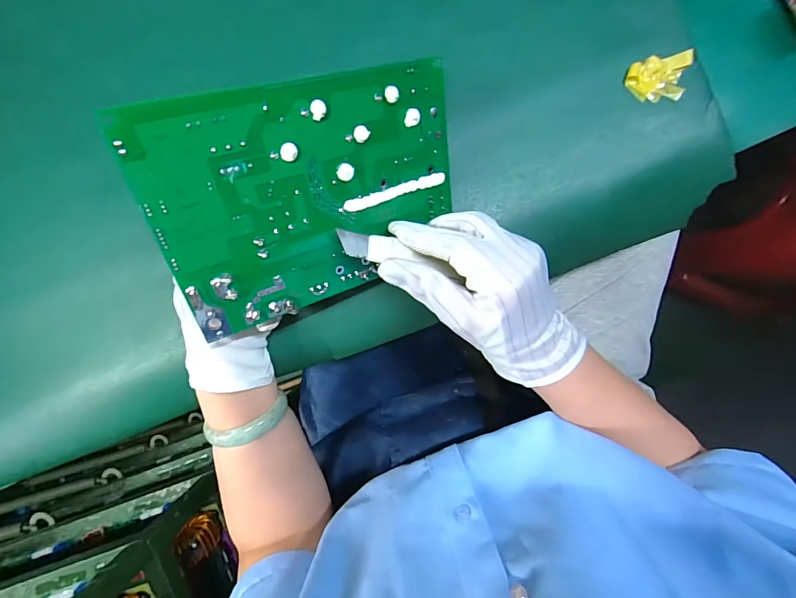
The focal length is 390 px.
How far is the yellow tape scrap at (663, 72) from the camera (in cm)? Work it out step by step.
Endpoints: (625, 73), (694, 61)
Real size ~ 5.7 cm
Size in pixels = sqrt((694 - 625)**2 + (73 - 61)**2) = 70 px
Depth = focal length * real size / size in pixels = 390 * 5.7 / 70 = 31.8 cm
